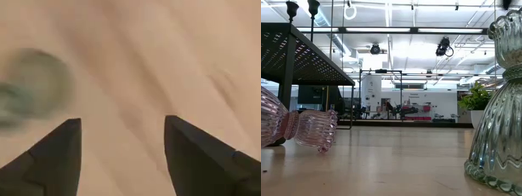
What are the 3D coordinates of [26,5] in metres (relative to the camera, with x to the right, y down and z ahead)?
(-0.100, -0.089, 0.250)

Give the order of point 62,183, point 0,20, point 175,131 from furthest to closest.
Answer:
point 0,20
point 175,131
point 62,183

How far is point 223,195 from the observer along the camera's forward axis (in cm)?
7.0

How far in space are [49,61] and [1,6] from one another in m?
0.071

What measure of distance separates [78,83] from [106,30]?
5.9 cm

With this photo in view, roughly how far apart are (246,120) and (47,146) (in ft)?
0.817

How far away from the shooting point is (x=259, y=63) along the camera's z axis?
271 mm

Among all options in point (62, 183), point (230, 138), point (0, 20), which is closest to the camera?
point (62, 183)

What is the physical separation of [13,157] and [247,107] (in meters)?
0.244

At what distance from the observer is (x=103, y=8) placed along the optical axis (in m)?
0.254

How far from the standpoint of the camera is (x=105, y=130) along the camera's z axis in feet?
0.923

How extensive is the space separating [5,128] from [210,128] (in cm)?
20.9

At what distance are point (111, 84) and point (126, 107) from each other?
27 millimetres

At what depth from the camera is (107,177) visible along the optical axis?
0.293 m

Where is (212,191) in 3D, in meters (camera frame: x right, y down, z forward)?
(0.021, 0.024, 0.074)

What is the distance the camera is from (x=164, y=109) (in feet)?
0.913

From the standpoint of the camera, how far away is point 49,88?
10.60 inches

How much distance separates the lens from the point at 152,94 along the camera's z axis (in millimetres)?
275

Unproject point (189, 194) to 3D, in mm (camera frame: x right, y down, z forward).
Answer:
(18, 29, 88)

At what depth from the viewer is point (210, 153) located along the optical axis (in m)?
0.076

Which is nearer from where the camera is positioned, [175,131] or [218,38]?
[175,131]

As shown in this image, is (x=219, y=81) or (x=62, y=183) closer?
(x=62, y=183)

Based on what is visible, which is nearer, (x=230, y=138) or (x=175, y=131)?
(x=175, y=131)
